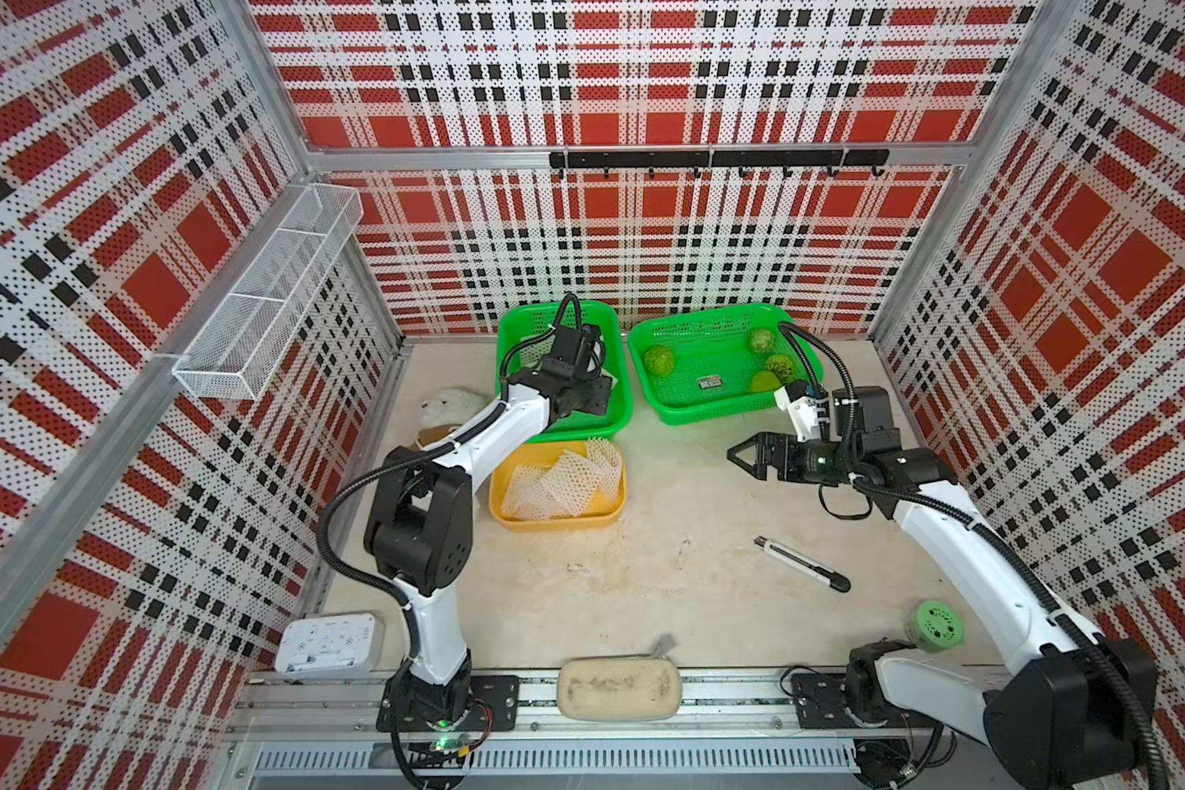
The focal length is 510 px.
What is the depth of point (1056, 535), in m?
0.780
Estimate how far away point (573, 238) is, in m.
1.082
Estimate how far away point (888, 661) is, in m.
0.632
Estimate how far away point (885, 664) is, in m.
0.634
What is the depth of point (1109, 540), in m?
0.693
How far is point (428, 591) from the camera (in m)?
0.514
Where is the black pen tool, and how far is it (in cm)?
(818, 570), 86.8 cm
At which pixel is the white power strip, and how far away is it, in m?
(349, 644), 0.768 m
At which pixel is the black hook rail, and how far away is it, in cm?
(873, 159), 90.0 cm
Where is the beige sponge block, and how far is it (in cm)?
(600, 687), 72.6 cm
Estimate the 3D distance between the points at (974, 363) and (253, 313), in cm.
122.2
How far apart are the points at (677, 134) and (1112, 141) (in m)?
0.611
